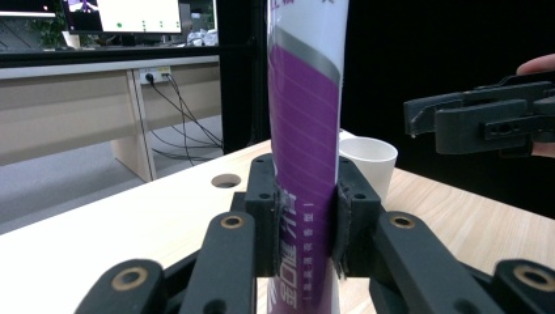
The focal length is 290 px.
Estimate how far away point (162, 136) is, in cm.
222.5
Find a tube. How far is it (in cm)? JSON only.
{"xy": [306, 22], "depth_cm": 7.0}
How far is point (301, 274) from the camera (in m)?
0.087
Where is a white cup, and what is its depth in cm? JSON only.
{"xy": [372, 153], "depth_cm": 39.1}
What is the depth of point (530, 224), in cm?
37.9
